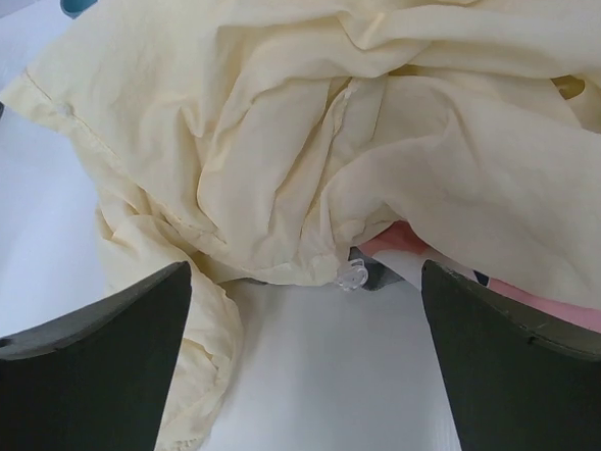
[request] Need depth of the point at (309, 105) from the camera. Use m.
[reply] 0.188 m
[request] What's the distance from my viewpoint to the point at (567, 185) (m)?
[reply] 0.141 m
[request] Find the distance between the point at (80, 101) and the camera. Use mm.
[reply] 204 mm
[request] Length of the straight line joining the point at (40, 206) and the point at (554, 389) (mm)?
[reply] 522 mm
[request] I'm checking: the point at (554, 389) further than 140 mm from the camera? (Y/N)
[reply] N
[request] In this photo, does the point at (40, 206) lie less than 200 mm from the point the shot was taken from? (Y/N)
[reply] N
